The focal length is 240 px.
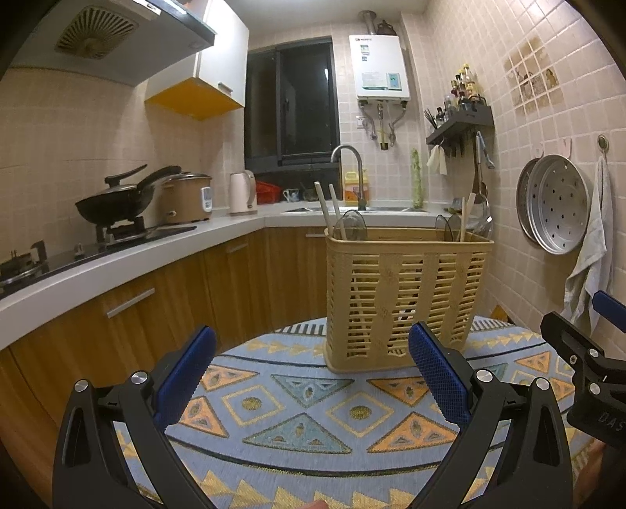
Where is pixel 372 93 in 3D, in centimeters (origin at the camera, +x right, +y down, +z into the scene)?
(36.8, -102.4, 119.6)

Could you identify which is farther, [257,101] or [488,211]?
[257,101]

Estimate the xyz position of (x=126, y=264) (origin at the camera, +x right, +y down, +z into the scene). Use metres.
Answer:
(-0.367, 0.009, 0.370)

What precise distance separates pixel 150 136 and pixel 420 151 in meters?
1.609

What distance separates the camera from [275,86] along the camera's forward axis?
1.465m

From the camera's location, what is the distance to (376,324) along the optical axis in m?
0.226

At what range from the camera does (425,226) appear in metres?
0.933

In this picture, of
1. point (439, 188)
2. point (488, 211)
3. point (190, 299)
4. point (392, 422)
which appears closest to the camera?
point (392, 422)

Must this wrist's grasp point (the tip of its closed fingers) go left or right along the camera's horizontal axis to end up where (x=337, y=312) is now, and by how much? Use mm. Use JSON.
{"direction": "right", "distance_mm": 24}

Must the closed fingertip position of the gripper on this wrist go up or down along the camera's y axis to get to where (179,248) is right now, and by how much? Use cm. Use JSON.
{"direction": "up", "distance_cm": 6.3}

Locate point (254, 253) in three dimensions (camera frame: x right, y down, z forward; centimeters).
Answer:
(-24.7, -2.5, 100.1)

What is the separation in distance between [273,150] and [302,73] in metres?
0.662

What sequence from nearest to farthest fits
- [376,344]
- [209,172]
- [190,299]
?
[376,344]
[190,299]
[209,172]

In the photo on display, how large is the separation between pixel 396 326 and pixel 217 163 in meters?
1.509

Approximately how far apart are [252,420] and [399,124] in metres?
1.667

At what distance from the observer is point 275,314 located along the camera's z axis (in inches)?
47.31

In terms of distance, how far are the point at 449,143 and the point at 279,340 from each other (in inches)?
51.73

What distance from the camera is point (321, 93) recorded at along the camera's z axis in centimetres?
142.0

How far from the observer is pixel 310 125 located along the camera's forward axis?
4.945 feet

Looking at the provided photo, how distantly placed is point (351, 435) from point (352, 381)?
6.9cm

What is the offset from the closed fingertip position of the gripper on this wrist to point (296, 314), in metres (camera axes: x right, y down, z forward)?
(-0.080, 0.240, 1.049)

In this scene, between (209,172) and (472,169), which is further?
(209,172)

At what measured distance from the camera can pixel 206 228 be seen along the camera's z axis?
28.93 inches

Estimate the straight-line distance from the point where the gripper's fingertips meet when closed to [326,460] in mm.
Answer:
120

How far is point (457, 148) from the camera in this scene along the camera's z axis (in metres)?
1.060

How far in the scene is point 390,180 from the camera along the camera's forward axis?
1451 mm

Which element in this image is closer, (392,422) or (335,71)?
(392,422)
